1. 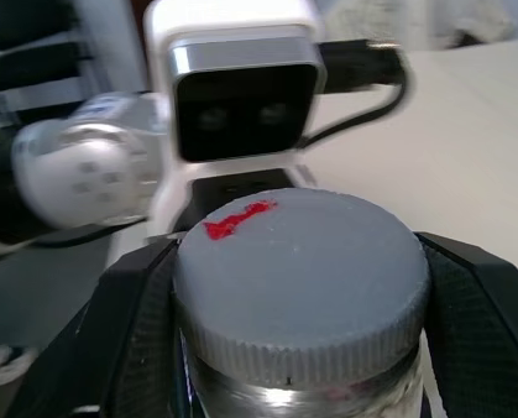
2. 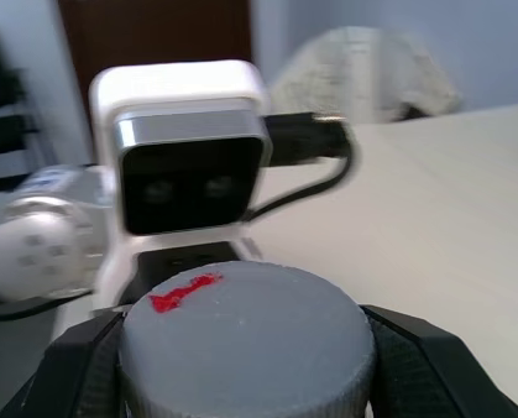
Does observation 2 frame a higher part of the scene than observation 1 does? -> Yes
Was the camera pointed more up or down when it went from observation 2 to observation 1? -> Down
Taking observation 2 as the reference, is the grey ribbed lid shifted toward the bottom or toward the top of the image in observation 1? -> Toward the top
